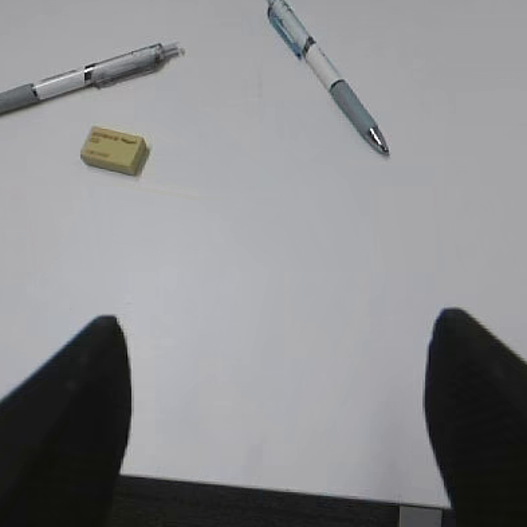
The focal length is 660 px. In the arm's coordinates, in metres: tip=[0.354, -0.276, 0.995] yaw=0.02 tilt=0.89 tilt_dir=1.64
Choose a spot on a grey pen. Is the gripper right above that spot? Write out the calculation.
Grey pen: pixel (63, 79)
Spot straight below the gripper: (302, 481)
Offset right in the image ≈ -0.139 m
Offset up in the image ≈ 0.233 m
Image right, in the arm's axes = (cos(yaw), sin(yaw)) = (cos(0.02), sin(0.02)) = (1.000, 0.020)
Image up, in the arm's axes = (-sin(yaw), cos(yaw)) = (-0.020, 1.000)
Move = offset right · image right + offset up · image up = -0.139 · (1.000, 0.020) + 0.233 · (-0.020, 1.000) = (-0.144, 0.230) m
Goal = tip + move = (0.354, -0.276) + (-0.144, 0.230) = (0.210, -0.046) m
Distance to move = √((-0.144)² + 0.230²) = 0.271 m
Lined up (within 0.02 m)? 0.271 ≥ 0.02, so no
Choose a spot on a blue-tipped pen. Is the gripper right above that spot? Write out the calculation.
Blue-tipped pen: pixel (325, 67)
Spot straight below the gripper: (302, 481)
Offset right in the image ≈ 0.022 m
Offset up in the image ≈ 0.239 m
Image right, in the arm's axes = (cos(yaw), sin(yaw)) = (cos(0.02), sin(0.02)) = (1.000, 0.020)
Image up, in the arm's axes = (-sin(yaw), cos(yaw)) = (-0.020, 1.000)
Move = offset right · image right + offset up · image up = 0.022 · (1.000, 0.020) + 0.239 · (-0.020, 1.000) = (0.017, 0.239) m
Goal = tip + move = (0.354, -0.276) + (0.017, 0.239) = (0.371, -0.037) m
Distance to move = √(0.017² + 0.239²) = 0.240 m
Lined up (within 0.02 m)? 0.240 ≥ 0.02, so no
